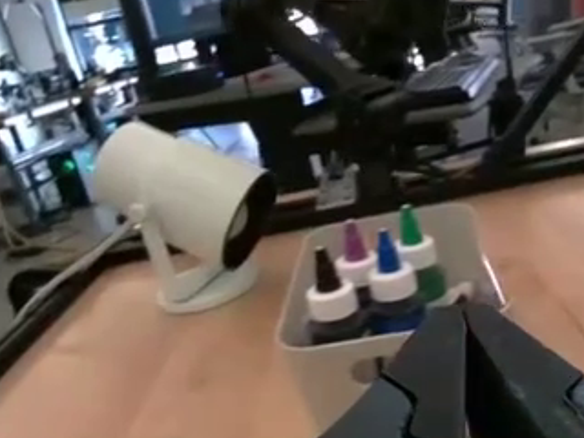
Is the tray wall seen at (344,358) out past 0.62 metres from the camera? No
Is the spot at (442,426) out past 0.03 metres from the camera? Yes
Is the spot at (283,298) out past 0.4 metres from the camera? Yes
